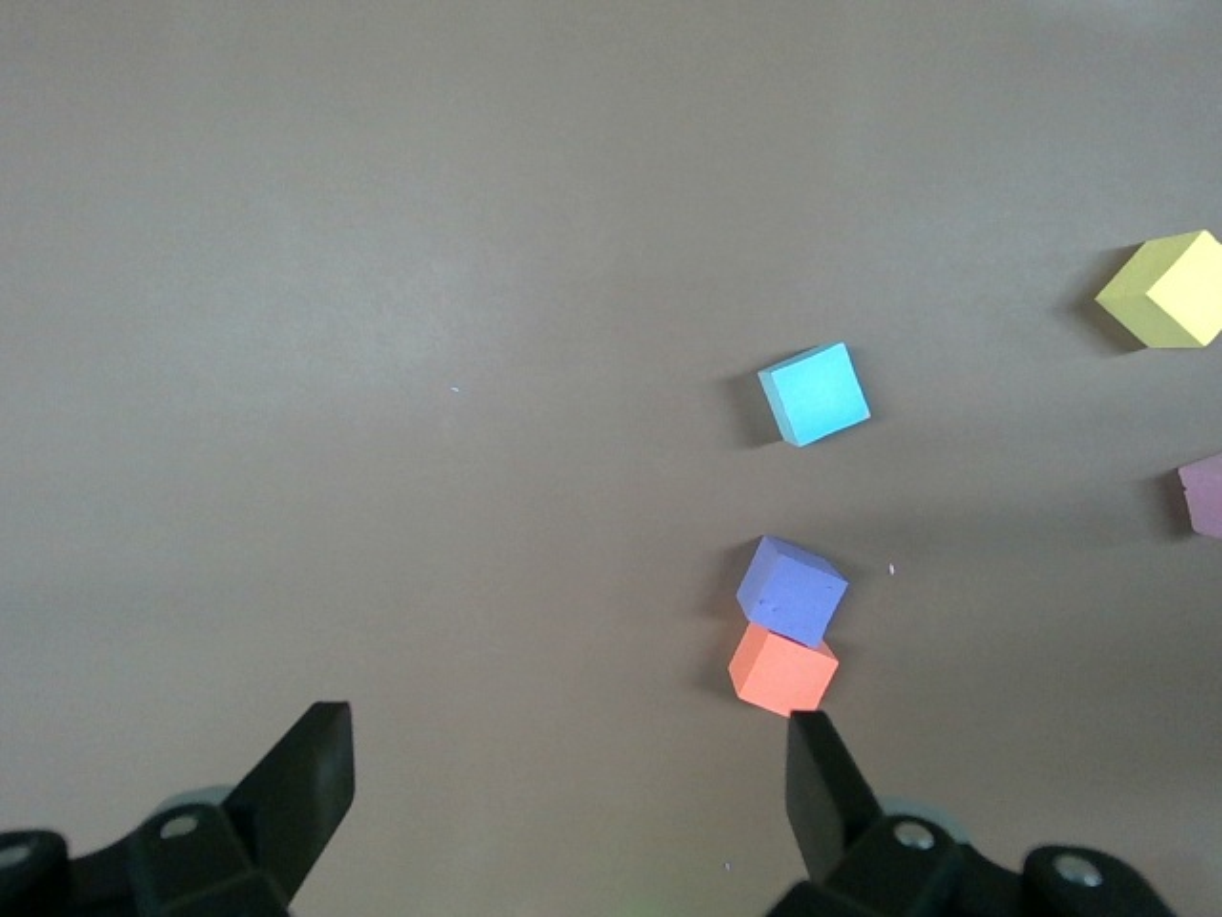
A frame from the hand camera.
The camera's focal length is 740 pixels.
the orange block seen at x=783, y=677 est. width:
7.6 cm
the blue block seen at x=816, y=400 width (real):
6.6 cm
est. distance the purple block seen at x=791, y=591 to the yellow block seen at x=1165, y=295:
35.5 cm
